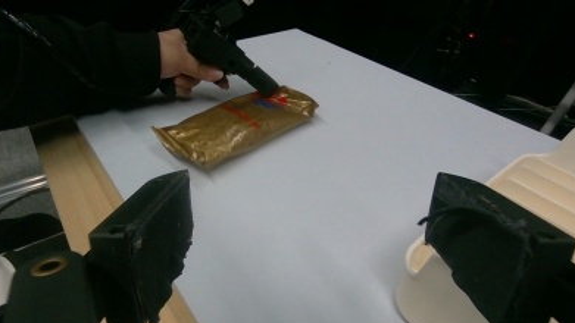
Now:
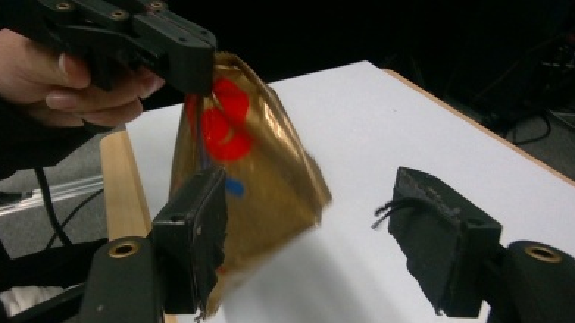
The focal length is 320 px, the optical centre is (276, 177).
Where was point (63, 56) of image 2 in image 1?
out of view
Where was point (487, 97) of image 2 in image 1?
hidden
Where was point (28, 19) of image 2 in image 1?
out of view
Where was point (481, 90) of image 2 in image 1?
hidden
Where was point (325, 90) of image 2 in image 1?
[263, 50]
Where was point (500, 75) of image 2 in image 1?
[407, 59]
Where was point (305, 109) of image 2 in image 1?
hidden
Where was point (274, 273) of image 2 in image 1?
[243, 188]
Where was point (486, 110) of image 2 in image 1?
hidden
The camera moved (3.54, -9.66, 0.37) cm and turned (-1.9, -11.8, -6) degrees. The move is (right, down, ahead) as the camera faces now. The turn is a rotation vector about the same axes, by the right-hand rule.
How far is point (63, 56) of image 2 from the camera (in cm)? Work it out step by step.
Same point in image 1: out of view, so can't triangulate
Depth by eye ≈ 15.4 cm
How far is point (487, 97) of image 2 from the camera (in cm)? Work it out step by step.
Same point in image 1: hidden, so can't triangulate
Depth by eye ≈ 141.4 cm
